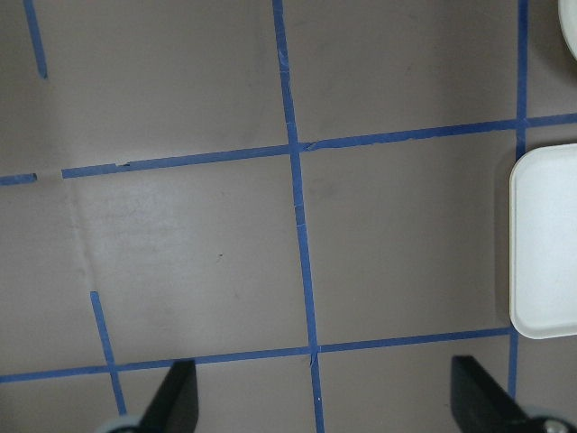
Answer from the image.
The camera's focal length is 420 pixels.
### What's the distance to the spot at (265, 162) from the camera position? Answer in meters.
0.446

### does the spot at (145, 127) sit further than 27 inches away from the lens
No

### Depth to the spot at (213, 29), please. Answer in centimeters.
41.2

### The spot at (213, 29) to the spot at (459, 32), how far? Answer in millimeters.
242

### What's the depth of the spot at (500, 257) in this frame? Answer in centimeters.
47.1

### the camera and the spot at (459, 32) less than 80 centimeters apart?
Yes

